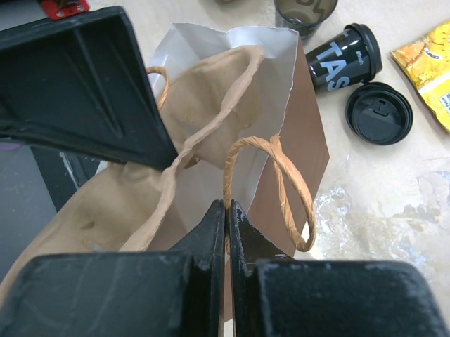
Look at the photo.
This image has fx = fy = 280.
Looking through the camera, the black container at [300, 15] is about 45.9 centimetres away.
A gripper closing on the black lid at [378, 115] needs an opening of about 10.2 centimetres.
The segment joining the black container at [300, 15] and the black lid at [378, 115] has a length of 21.0 centimetres.
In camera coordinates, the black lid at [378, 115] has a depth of 43.4 centimetres.
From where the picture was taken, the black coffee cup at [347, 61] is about 38.8 centimetres away.
